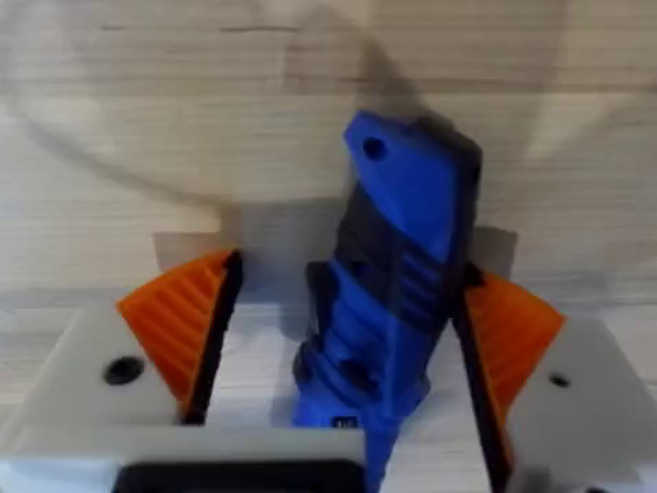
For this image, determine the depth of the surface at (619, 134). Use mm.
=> The distance between the lens and the surface at (619, 134) is 175 millimeters.
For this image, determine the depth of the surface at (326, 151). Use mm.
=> The distance between the lens and the surface at (326, 151) is 177 millimeters.
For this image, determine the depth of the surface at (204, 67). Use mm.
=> The distance between the lens and the surface at (204, 67) is 161 millimeters.
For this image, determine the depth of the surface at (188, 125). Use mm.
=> The distance between the lens and the surface at (188, 125) is 171 millimeters.
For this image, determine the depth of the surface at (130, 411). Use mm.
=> The distance between the lens and the surface at (130, 411) is 124 millimeters.
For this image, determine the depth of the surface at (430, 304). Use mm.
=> The distance between the lens and the surface at (430, 304) is 187 millimeters.
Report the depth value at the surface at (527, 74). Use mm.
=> The camera is separated from the surface at (527, 74) by 164 millimeters.
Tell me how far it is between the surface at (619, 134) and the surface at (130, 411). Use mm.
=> A straight line from the surface at (619, 134) to the surface at (130, 411) would be 179 millimeters long.
